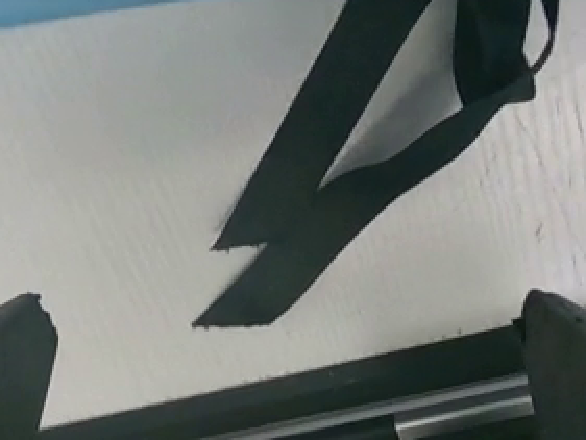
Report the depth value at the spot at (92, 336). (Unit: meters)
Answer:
0.358 meters from the camera.
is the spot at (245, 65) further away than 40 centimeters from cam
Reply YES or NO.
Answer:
NO
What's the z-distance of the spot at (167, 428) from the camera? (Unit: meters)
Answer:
Estimated at 0.379 meters.
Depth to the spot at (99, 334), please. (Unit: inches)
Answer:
About 14.0 inches from the camera.
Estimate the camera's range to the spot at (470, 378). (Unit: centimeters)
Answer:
Close to 35.5 centimeters.
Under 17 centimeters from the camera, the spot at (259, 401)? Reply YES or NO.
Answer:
NO
